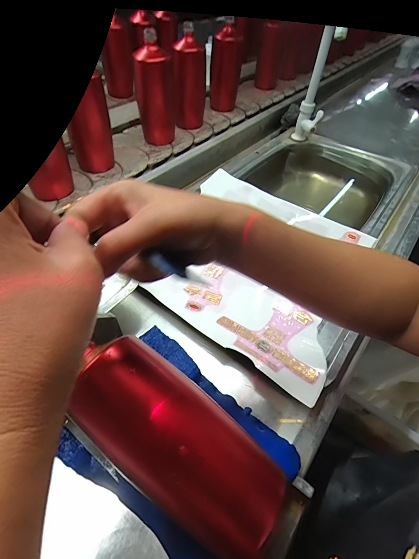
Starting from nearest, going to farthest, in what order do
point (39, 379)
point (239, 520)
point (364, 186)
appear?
point (39, 379)
point (239, 520)
point (364, 186)

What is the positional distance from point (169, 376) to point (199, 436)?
5.1 centimetres

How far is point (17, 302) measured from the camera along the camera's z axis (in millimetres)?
110

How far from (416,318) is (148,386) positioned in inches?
9.78

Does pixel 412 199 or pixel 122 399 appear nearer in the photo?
pixel 122 399

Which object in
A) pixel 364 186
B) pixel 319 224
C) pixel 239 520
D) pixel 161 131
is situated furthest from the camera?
pixel 364 186

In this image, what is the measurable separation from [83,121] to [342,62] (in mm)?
923

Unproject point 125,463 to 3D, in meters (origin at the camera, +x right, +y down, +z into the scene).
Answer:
(-0.060, 0.133, 0.220)

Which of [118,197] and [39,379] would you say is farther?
[118,197]

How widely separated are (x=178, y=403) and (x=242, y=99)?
1.06 meters

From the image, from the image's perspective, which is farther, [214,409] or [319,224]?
[319,224]

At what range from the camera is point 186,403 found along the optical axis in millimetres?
238

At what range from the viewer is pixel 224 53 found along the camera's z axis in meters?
0.81

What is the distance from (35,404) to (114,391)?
0.442ft

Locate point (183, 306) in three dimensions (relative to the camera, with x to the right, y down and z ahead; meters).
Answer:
(-0.035, 0.037, 0.412)

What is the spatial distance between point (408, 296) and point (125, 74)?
3.133 ft

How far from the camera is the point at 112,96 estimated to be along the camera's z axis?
952 millimetres

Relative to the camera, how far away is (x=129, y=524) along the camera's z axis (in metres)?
0.27

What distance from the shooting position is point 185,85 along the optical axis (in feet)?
2.45

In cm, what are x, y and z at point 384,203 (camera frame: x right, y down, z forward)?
(36.0, -15.6, 62.5)

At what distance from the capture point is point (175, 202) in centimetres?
21.2

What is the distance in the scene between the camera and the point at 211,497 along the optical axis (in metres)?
0.21

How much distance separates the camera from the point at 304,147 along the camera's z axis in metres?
0.85
